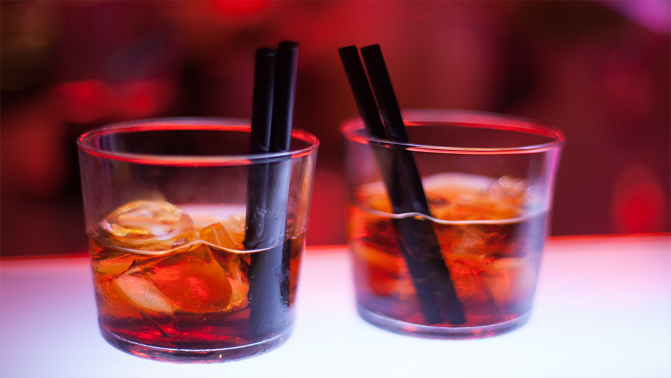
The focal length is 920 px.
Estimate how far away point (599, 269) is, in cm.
45.2
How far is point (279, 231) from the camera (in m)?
0.33
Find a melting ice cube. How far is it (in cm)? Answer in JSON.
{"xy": [177, 284], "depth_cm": 32.3}
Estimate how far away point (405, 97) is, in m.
0.47
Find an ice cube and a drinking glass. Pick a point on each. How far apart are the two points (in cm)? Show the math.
Ice cube: at (149, 226), depth ~ 32.8 cm
Drinking glass: at (195, 236), depth ~ 32.6 cm
Gap in the image plane ~ 1.7 cm
Depth gap = 32.8 - 32.6 = 0.2 cm
Distance = sqrt(gap in the image plane**2 + depth gap**2) = sqrt(1.7**2 + 0.2**2) = 1.7 cm
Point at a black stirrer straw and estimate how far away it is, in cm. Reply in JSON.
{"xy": [270, 190], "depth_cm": 32.6}
